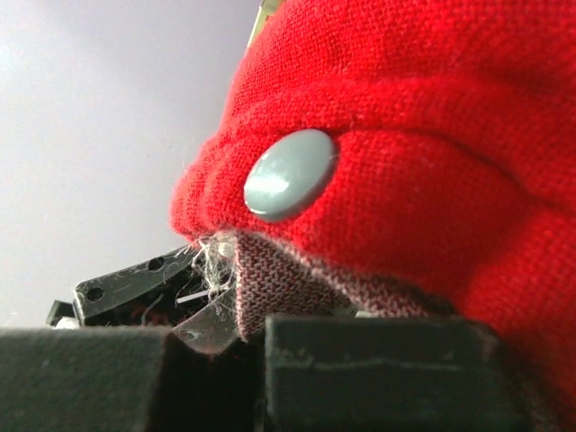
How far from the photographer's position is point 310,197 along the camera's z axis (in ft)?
0.23

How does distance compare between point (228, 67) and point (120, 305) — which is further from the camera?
point (228, 67)

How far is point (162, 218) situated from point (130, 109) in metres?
0.24

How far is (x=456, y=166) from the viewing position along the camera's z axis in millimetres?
65

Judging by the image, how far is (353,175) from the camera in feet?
0.22

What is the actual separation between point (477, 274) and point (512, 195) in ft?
0.05

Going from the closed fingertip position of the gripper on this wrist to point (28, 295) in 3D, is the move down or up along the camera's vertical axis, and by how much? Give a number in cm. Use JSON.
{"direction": "down", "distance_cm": 14.2}

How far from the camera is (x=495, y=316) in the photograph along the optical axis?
0.06 metres

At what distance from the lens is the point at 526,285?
62 mm

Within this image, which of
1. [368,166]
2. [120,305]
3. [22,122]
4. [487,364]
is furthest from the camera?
[22,122]

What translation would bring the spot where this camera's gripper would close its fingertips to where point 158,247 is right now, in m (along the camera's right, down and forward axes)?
(-0.266, 0.049, 0.669)

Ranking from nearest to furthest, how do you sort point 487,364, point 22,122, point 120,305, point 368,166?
point 487,364 → point 368,166 → point 120,305 → point 22,122

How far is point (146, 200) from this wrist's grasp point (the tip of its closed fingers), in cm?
73.6

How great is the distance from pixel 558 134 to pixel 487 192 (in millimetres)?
14

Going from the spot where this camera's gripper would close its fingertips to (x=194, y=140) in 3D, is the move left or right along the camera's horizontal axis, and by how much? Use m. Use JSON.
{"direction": "left", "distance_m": 0.197}

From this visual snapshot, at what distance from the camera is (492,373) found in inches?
1.25

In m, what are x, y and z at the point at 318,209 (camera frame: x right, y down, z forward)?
(0.005, -0.001, 0.070)

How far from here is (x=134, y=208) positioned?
0.82 metres

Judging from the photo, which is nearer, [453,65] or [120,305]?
[453,65]

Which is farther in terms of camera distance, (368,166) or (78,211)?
(78,211)

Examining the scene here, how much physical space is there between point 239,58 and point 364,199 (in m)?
0.90

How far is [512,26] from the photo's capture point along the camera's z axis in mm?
62

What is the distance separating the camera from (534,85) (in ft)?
0.21

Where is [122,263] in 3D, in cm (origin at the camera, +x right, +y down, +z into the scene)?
(-34.3, 9.8, 81.1)

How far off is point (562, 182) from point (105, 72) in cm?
93.2

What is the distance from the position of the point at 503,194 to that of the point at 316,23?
0.06 meters

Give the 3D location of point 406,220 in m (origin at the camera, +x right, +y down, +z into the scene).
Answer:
(0.020, 0.001, 0.066)
